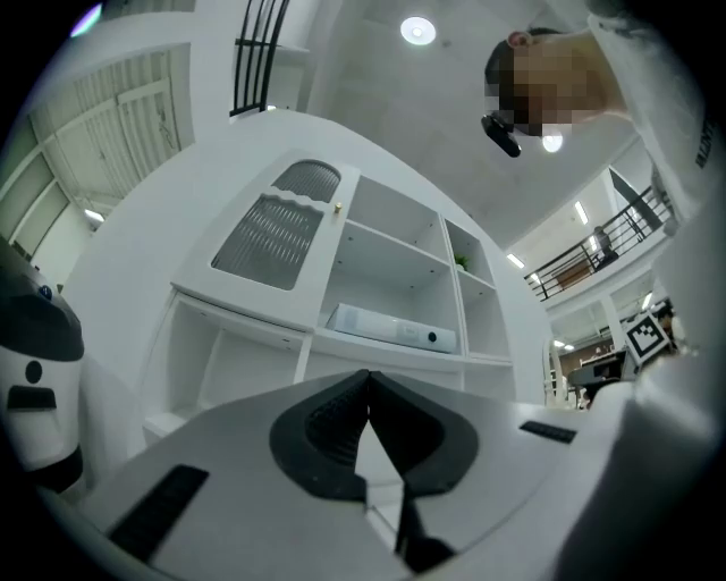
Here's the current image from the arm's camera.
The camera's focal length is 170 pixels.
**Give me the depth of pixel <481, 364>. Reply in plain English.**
Its depth is about 44.1 centimeters.

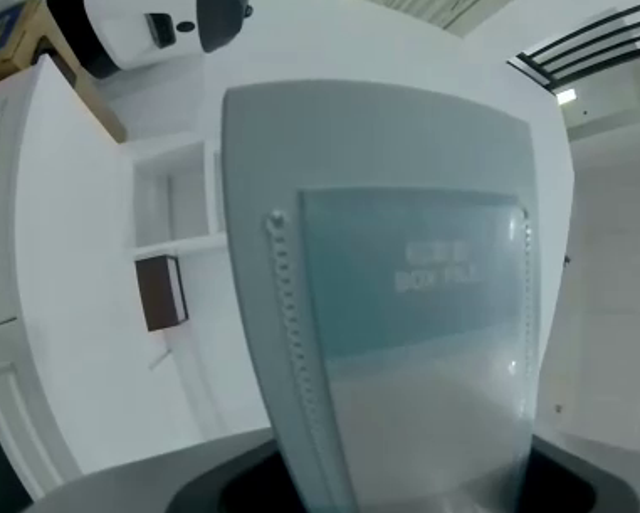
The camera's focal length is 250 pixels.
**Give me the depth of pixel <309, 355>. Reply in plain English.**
Its depth is about 5.7 centimeters.

